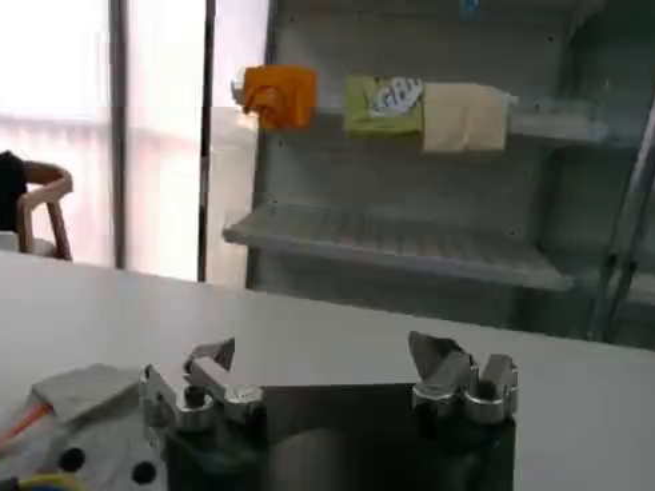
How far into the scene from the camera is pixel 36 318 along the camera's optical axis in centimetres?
49.0

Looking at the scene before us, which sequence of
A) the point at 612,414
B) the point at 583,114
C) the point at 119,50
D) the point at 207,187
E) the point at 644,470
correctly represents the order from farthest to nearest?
the point at 119,50
the point at 583,114
the point at 207,187
the point at 612,414
the point at 644,470

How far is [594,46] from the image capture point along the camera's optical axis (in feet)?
3.921

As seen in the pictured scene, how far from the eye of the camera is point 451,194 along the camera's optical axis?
4.773 ft

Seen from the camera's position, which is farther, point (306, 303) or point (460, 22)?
point (460, 22)

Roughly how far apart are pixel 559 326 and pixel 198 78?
1512 mm

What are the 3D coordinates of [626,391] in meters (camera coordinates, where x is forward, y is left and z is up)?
(0.482, -0.325, -0.159)

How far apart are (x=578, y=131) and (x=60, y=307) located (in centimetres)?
109.8

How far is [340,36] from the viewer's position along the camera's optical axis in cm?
142.0

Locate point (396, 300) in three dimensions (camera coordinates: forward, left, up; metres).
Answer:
(1.535, -0.239, -0.191)

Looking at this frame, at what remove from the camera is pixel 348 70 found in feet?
4.720

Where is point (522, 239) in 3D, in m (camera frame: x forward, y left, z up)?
(1.436, -0.626, 0.019)

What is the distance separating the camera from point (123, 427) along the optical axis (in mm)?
286

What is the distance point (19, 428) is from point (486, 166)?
138.3 centimetres

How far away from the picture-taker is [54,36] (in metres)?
1.814

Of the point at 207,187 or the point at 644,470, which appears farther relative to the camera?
the point at 207,187

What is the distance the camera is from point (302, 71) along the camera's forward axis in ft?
3.553

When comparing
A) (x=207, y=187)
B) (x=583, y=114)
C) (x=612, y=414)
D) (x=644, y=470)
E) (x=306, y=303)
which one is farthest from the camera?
(x=583, y=114)

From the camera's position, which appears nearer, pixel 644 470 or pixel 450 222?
pixel 644 470

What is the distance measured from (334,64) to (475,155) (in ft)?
1.770

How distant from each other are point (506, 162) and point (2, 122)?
213.3 centimetres

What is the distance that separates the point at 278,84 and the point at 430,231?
2.113 ft

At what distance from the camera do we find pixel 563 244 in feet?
3.972
